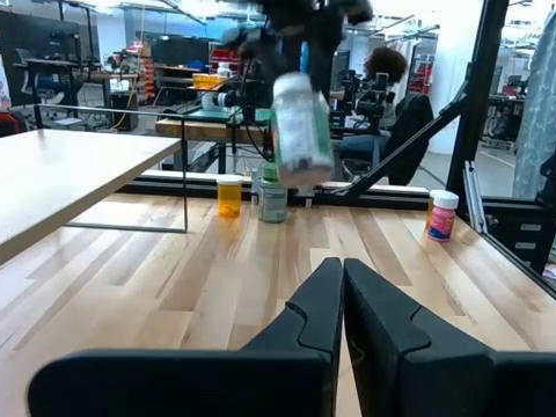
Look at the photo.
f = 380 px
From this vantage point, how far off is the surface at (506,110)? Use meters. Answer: Its depth is about 3.925 m.
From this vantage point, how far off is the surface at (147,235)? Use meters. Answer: Its depth is about 0.610 m.
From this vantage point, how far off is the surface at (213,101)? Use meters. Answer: Its depth is about 2.057 m.
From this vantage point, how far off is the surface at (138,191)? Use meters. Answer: Its depth is about 0.799 m.
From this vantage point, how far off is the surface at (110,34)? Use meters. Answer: Its depth is about 3.998 m.
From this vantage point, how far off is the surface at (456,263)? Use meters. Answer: Its depth is about 0.557 m.
